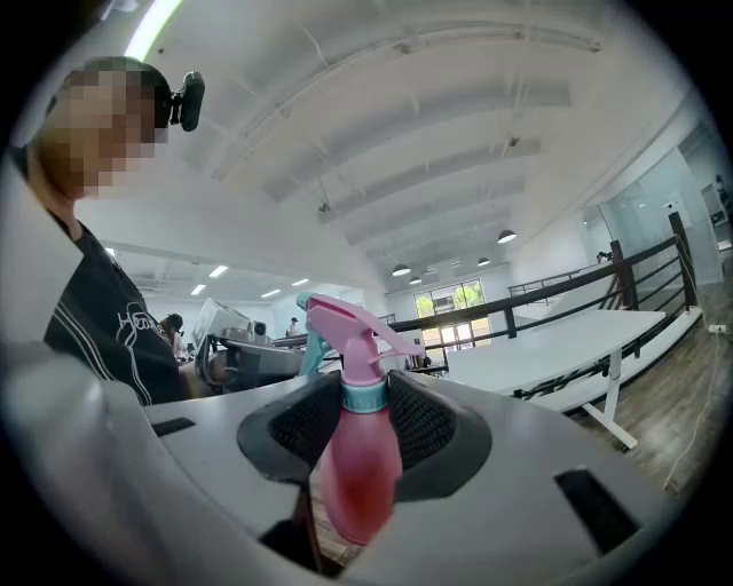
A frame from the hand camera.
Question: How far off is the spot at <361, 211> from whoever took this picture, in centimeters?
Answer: 456.9 cm.

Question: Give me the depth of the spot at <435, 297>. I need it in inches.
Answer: 308.1 in.

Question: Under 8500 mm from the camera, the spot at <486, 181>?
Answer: Yes.

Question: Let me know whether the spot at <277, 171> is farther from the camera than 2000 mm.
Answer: Yes.

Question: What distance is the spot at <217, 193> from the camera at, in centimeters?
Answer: 235.1 cm.

